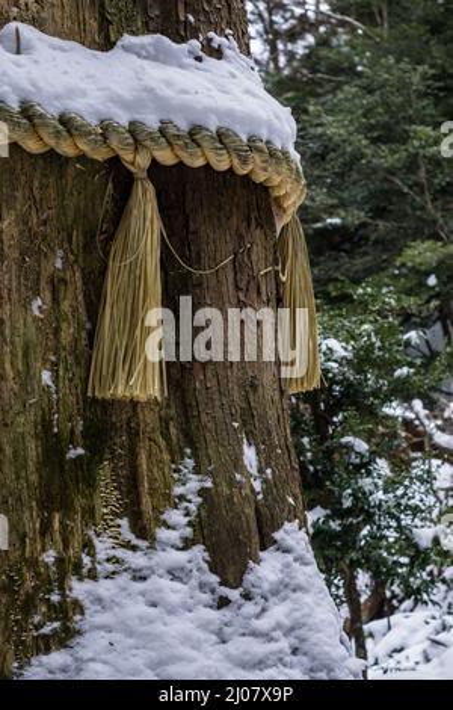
From the image, estimate how long the straw tassel at (130, 305) really is. No need to be exact. Write numbers in words.
Answer:
two feet
The straw tassel at (130, 305) — depth? No need to be exact. Write numbers in words.
Answer:
twelve feet
